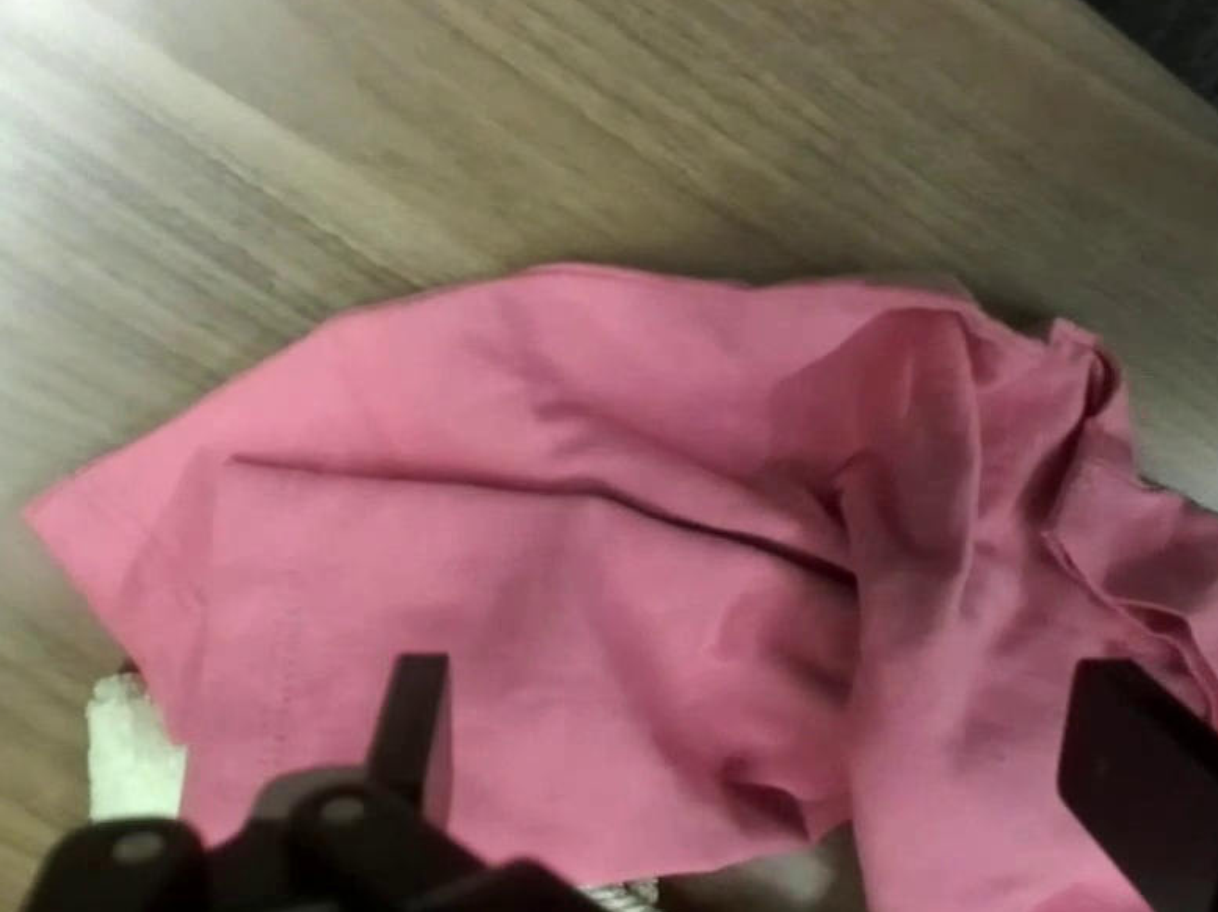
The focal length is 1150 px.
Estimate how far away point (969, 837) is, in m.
0.239
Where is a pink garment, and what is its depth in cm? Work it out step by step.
Location: (765, 525)
Endpoints: (749, 857), (844, 280)
Size in the image = sqrt((844 - 749)^2 + (857 - 280)^2) = 585 px
Physical size: about 12.2 cm
Depth = focal length * physical size / size in the image = 1150 * 12.2 / 585 = 24.0 cm
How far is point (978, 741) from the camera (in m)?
0.234
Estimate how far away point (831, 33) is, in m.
0.229
